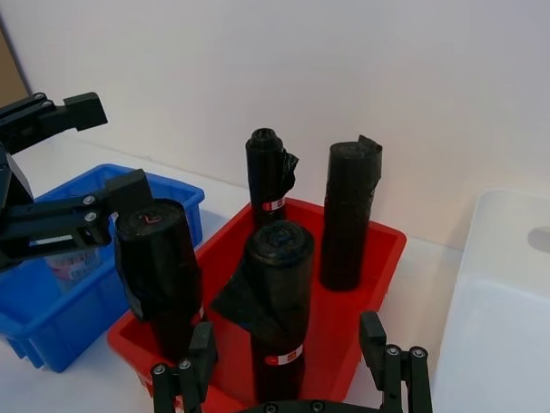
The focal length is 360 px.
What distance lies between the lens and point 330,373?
1.046ft

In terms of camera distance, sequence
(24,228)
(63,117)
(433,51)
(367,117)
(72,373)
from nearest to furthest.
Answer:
1. (24,228)
2. (63,117)
3. (72,373)
4. (433,51)
5. (367,117)

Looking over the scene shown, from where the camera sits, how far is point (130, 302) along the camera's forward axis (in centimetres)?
22.8

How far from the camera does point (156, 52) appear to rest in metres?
0.53

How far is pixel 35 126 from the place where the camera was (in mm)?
198

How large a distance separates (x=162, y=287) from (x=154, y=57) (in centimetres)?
41.9

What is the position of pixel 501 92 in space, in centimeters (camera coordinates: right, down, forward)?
(22.1, -11.2, 34.5)

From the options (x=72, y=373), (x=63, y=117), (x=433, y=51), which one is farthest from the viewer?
(x=433, y=51)

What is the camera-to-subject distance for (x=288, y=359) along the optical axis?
9.84 inches

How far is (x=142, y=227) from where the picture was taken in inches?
9.00

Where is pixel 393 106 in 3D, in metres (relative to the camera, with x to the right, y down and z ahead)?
(0.134, -0.113, 0.404)

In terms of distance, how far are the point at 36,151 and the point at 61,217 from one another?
0.69m

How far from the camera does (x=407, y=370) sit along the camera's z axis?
0.13m

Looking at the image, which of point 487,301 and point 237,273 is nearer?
point 237,273

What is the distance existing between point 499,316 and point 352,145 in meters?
0.24

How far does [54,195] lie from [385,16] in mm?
436

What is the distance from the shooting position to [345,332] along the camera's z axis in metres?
0.35

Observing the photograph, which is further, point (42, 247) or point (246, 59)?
point (246, 59)

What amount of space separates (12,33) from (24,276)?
1.724 ft

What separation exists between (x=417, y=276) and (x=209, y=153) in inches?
14.38

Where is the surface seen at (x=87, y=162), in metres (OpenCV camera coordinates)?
(-0.352, -0.082, 0.672)

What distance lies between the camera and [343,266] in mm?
375

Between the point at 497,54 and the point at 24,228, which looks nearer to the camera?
the point at 24,228
